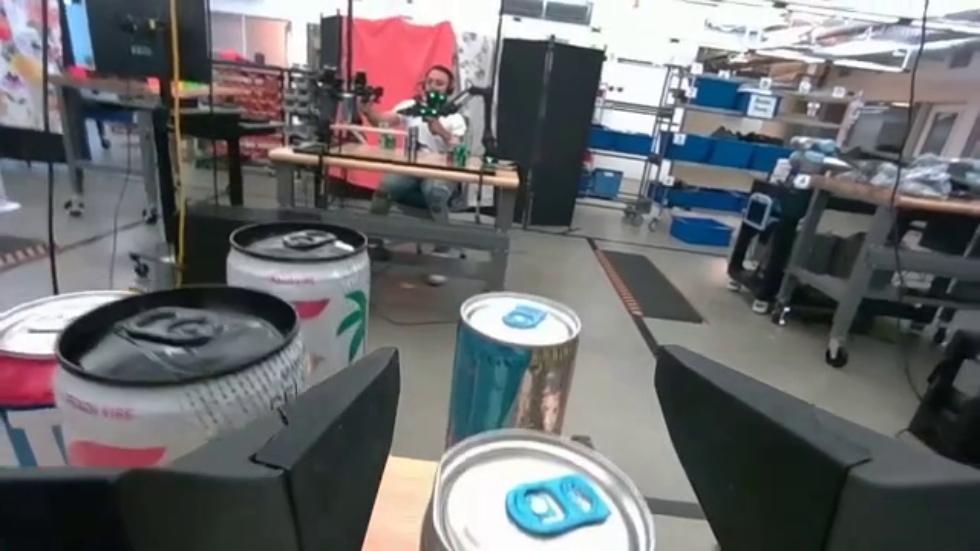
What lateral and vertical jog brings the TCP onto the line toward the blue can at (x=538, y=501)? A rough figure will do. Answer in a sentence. Adjust 0 centimeters to the right and 4 centimeters down.
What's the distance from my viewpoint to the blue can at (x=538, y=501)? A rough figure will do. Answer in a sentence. The depth is 12 centimeters.
